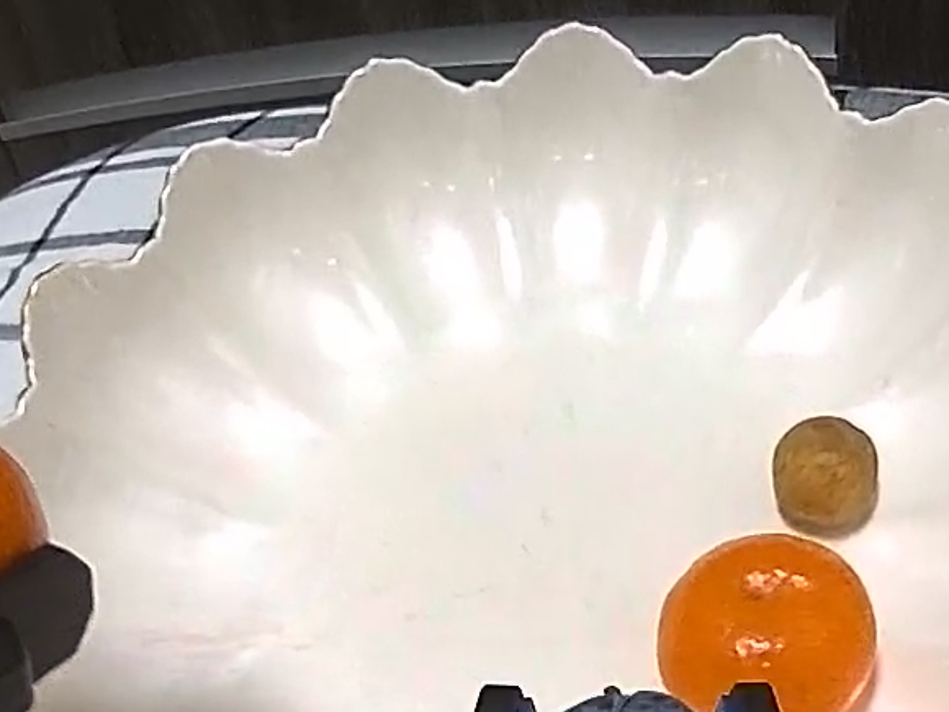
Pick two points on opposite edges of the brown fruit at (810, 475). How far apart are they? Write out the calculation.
Actual size: about 2.5 cm
Edge pixels: (773, 475), (877, 475)
Size in the image = 877 - 773 = 104 px
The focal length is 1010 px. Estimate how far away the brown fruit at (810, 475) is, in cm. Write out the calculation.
Distance from the camera = focal length * actual size / size in the image = 1010 * 2.5 / 104 = 24.3 cm
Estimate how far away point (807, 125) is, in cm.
27.9
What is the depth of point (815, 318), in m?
0.279
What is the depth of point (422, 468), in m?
0.273
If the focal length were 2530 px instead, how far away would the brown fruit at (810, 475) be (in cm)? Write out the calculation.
Distance from the camera = focal length * actual size / size in the image = 2530 * 2.5 / 104 = 60.8 cm
